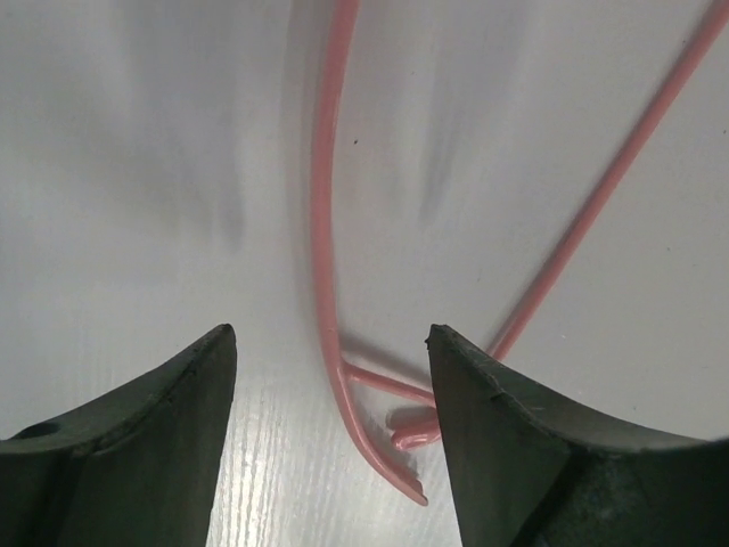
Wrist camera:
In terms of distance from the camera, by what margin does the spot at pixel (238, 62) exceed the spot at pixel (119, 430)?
approx. 6.8 cm
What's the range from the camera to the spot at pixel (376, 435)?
approx. 20.3 cm
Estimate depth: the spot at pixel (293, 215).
approx. 16.0 cm
